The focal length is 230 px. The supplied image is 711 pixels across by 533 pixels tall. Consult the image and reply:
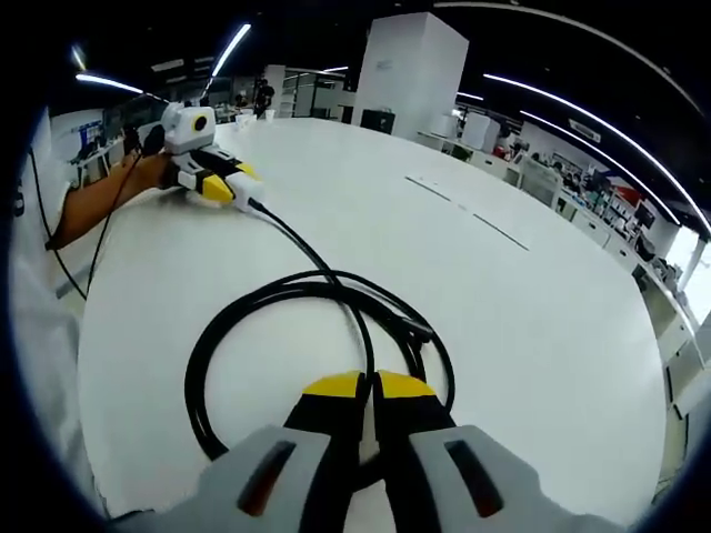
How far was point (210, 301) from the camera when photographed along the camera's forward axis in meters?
0.155

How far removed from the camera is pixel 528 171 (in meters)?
1.493

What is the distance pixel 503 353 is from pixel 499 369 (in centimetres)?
1.8

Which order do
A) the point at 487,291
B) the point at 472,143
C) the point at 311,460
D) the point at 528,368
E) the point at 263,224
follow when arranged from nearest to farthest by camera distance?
the point at 311,460 < the point at 528,368 < the point at 487,291 < the point at 263,224 < the point at 472,143

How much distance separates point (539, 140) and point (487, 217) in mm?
6790

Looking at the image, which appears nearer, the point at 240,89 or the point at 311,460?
the point at 311,460

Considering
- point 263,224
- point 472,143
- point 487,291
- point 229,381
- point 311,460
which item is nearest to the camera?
point 311,460

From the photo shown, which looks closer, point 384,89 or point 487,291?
point 487,291

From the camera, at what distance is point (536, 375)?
0.149 metres

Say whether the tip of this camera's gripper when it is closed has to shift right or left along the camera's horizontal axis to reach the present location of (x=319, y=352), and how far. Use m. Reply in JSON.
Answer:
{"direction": "left", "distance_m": 0.043}

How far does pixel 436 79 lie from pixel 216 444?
3.631 meters

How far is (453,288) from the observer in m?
0.221

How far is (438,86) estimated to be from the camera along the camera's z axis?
238.7 centimetres

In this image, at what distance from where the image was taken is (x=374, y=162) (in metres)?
0.561

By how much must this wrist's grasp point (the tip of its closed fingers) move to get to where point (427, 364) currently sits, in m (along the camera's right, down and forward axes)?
(0.029, 0.010, 0.023)

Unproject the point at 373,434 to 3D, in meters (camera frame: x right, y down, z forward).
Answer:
(0.003, 0.093, 0.110)

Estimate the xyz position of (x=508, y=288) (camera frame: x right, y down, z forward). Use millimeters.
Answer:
(162, 20, 239)

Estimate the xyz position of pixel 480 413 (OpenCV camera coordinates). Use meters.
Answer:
(0.075, 0.096, 0.124)

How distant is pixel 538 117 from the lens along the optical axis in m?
3.907

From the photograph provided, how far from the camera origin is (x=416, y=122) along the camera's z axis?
103.33 inches

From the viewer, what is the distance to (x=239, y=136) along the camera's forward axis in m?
0.754

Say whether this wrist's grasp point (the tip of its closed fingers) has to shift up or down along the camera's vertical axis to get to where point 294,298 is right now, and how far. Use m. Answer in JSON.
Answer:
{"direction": "up", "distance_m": 0.034}

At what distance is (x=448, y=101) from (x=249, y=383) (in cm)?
382.2

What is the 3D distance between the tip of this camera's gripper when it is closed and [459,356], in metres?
0.065

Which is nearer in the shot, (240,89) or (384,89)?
(384,89)

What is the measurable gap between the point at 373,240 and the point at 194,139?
0.995 ft

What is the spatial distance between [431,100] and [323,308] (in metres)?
3.438
